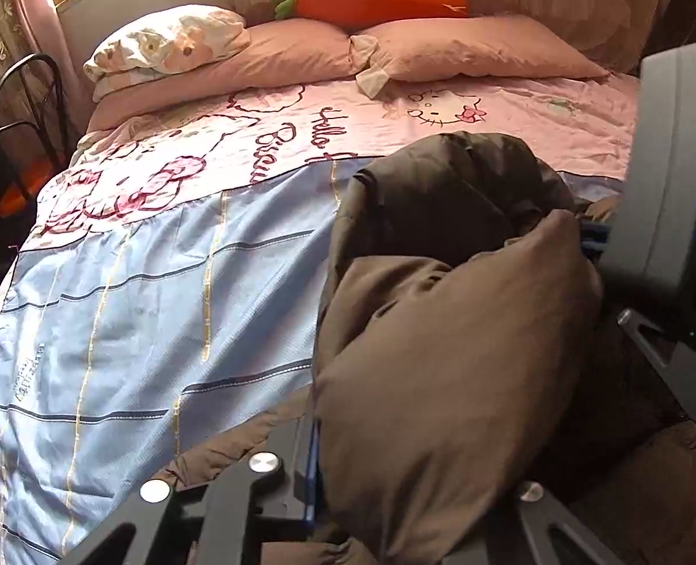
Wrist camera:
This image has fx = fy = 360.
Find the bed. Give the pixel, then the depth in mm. (x=121, y=308), 342mm
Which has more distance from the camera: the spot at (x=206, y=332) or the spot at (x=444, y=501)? The spot at (x=206, y=332)
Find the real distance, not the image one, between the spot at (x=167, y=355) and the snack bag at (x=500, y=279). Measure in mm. There isn't a snack bag in this view.
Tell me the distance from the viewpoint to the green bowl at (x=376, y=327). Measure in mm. I don't see a green bowl.
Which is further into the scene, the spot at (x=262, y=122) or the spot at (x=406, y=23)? The spot at (x=406, y=23)
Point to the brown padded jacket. (x=444, y=355)
